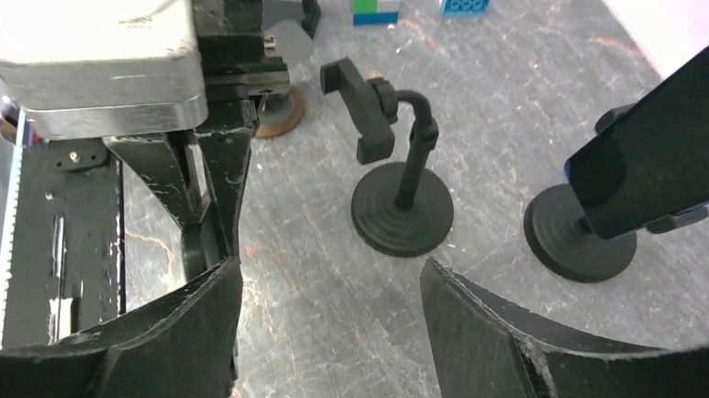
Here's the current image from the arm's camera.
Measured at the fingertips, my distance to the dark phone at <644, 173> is 22.7 cm.
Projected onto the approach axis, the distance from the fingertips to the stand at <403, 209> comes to 19.4 cm.
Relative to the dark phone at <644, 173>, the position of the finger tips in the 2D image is lower.
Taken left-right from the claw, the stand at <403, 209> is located 7.4 cm right.
